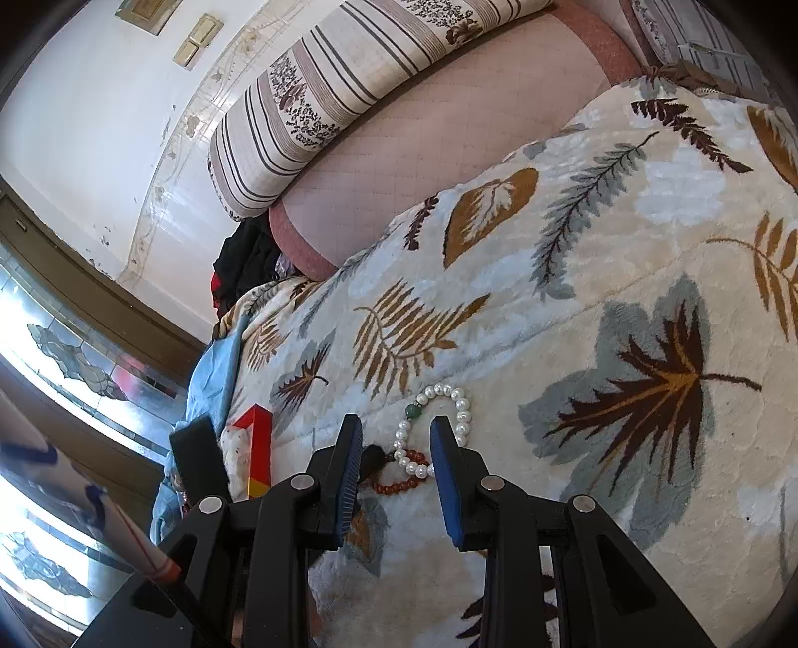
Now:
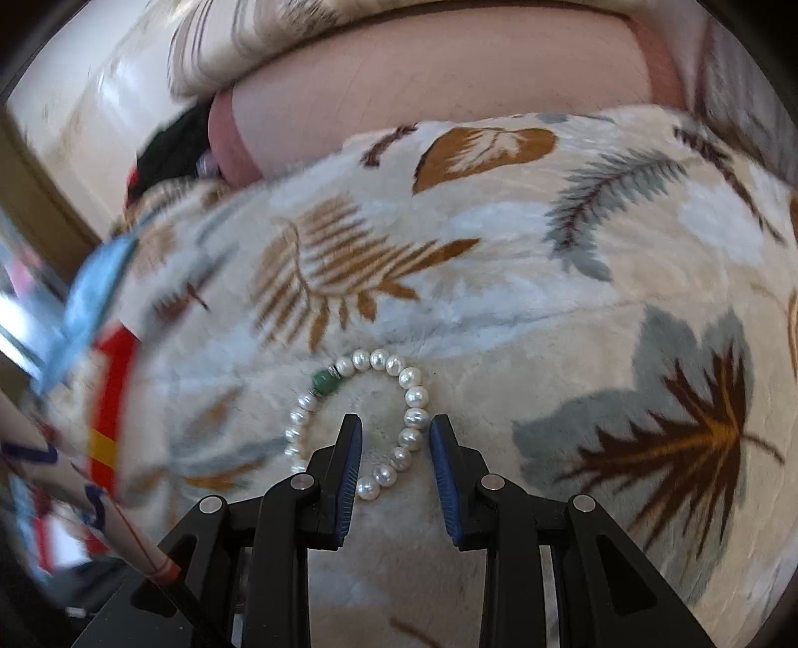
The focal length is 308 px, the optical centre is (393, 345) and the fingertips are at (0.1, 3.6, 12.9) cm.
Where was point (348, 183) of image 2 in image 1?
[401, 268]
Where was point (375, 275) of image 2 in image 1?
[431, 337]
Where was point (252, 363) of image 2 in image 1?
[367, 409]
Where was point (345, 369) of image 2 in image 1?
[422, 400]
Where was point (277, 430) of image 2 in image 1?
[390, 447]
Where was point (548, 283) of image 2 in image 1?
[532, 313]
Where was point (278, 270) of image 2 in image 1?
[370, 346]
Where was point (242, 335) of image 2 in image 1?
[356, 393]
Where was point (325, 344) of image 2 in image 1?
[409, 387]
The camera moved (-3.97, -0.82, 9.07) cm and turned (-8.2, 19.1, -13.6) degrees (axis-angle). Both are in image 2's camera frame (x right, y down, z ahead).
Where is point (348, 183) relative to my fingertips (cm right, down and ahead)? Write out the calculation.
In image 1: (401, 268)
Lens distortion: too large to triangulate
Depth ≈ 25.3 cm
Right of the camera ≈ -4.2 cm
Down from the camera ≈ -14.9 cm
Offset = (right, down, depth) - fingertips = (-4.2, -14.9, 25.3) - (0.1, 3.6, 12.9) = (-4.3, -18.5, 12.4) cm
Is that point where the fingertips would close? no
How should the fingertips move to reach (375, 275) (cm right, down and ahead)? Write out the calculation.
In image 1: (431, 337)
Lens distortion: small
With the camera's turn undone = (431, 337) rotated by (8.2, -19.1, 13.6) degrees = (334, 289)
Disparity in x = 334 - 375 = -41 px
Pixels from centre = 334 - 393 = -59 px
Depth = (focal length * move right - pixels from centre * move ahead) / disparity = (308 * (-3.97) - (-59) * 9.07) / (-41) = (-1222.76 - (-535.13)) / (-41) = -687.63 / (-41) = 16.8 cm
Right of the camera = (x - centre x) * depth / focal length = (375 - 393) * 16.8 / 308 = -1.0 cm
Down from the camera = (y - centre y) * depth / focal length = (275 - 345) * 16.8 / 308 = -3.8 cm
Offset = (right, down, depth) - fingertips = (-1.0, -3.8, 16.8) - (0.1, 3.6, 12.9) = (-1.1, -7.4, 3.9) cm
Is that point where the fingertips would close? no
